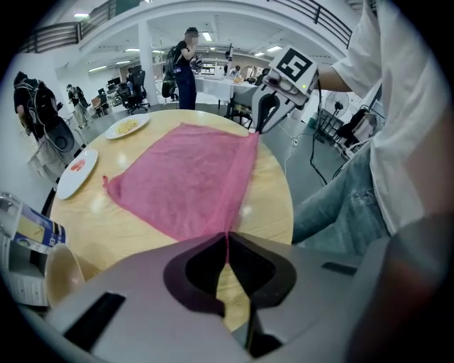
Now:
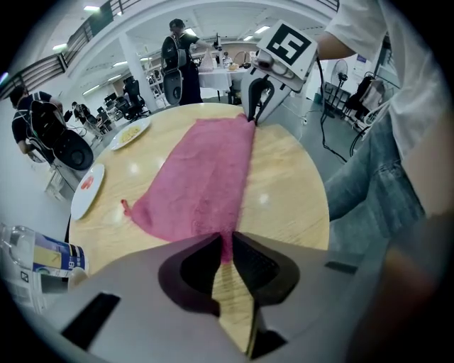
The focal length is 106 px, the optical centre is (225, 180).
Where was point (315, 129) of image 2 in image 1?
[304, 151]
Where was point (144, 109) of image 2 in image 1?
[144, 101]
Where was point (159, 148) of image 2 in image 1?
[154, 147]
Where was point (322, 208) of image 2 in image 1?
[288, 221]
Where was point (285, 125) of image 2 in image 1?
[276, 143]
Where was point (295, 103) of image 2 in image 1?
[289, 124]
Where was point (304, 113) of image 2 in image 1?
[296, 135]
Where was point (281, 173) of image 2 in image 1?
[256, 186]
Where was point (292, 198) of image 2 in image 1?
[262, 209]
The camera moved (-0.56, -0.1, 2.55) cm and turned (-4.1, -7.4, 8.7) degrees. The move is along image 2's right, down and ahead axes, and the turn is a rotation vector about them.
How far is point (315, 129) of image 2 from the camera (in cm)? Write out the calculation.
Match in image 1: (304, 151)
Lens distortion: too large to triangulate
Depth by eye ≈ 149.1 cm
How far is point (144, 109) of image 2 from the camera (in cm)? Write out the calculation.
Match in image 1: (144, 101)
Lens distortion: too large to triangulate
Depth by eye ≈ 237.3 cm
